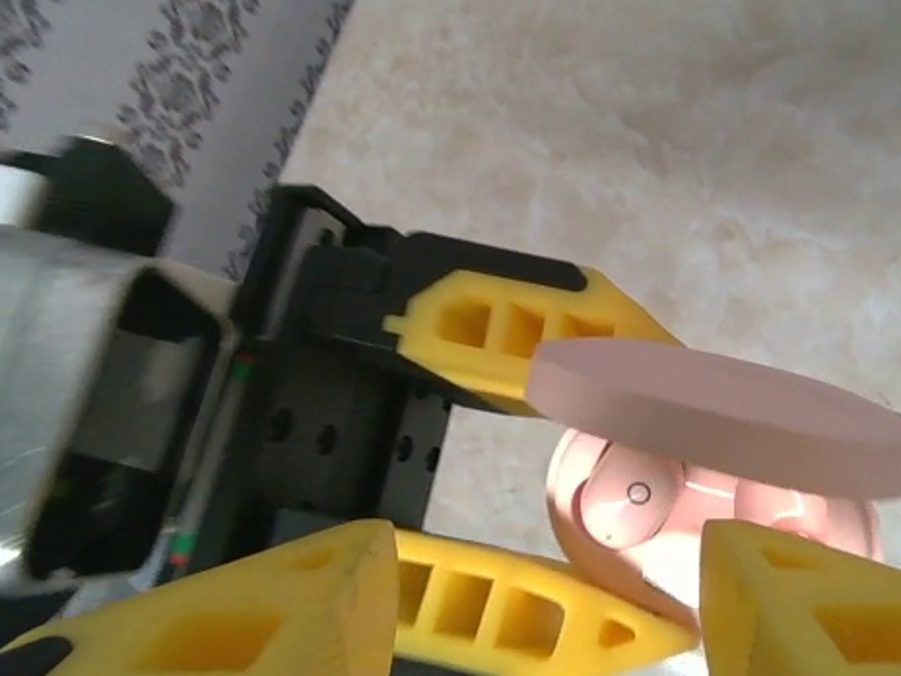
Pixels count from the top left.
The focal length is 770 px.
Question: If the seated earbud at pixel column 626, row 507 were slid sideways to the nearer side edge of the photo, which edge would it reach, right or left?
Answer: right

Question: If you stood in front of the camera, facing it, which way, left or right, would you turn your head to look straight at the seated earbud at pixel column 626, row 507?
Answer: left

